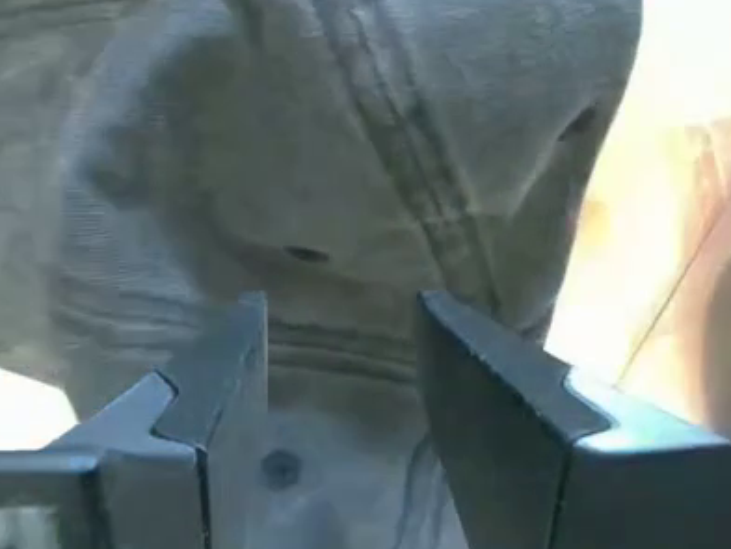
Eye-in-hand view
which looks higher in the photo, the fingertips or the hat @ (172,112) the hat @ (172,112)
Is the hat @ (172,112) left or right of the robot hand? left
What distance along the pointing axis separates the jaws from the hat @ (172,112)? roughly 63 millimetres
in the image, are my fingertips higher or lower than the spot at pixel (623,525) higher
